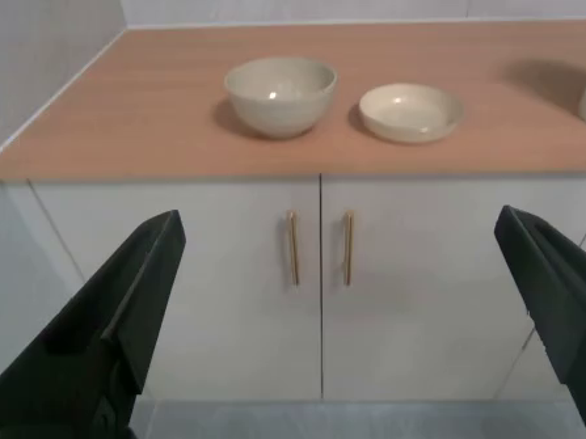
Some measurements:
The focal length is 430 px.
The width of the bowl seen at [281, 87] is 4.7 in.
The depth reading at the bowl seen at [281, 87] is 23.7 in.
